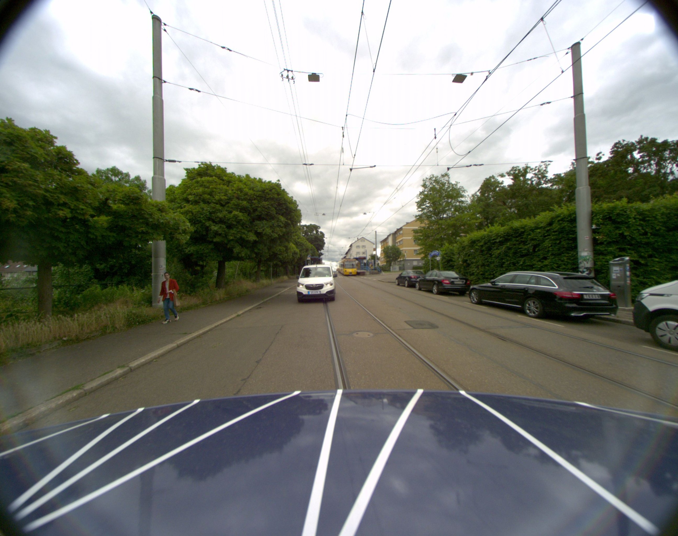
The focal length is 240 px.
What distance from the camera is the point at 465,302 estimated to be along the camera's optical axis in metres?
10.5

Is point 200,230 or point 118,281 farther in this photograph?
point 118,281

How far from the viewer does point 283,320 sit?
7995mm

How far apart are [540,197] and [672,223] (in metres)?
27.5

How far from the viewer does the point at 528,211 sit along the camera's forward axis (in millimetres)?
32497

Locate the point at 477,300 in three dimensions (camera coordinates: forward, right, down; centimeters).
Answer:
(1001, 575, 124)

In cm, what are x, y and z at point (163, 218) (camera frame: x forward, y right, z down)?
(646, -480, -142)

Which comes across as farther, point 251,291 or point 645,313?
point 251,291

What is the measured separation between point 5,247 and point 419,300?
11.9 metres

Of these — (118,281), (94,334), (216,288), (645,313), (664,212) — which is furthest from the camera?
(118,281)

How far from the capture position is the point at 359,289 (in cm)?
1689

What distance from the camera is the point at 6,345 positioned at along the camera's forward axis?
174 inches

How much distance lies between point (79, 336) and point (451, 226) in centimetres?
2576

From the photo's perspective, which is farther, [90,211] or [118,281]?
[118,281]

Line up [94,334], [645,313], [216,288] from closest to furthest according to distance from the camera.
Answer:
[645,313]
[94,334]
[216,288]

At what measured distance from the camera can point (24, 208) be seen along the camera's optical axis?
11.7 feet

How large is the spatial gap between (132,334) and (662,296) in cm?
1207

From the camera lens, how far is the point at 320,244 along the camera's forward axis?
7552 cm

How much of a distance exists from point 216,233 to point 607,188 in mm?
33014

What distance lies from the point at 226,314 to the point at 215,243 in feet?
10.1

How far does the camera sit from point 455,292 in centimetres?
1498

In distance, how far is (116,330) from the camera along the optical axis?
6.44 meters

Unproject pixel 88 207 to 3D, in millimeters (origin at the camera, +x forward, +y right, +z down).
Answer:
(4819, -5106, -1265)
